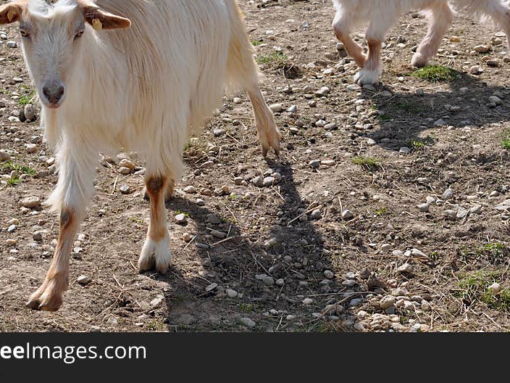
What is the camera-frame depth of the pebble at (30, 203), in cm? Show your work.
Opposite edges: (19, 204), (40, 200)
True size across the line of sight ≈ 15.0 cm
Size in the image = sqrt((40 - 19)^2 + (204 - 200)^2) = 21 px
Focal length ≈ 850 px
Depth = focal length * true size / size in the image = 850 * 15.0 / 21 = 607.1 cm
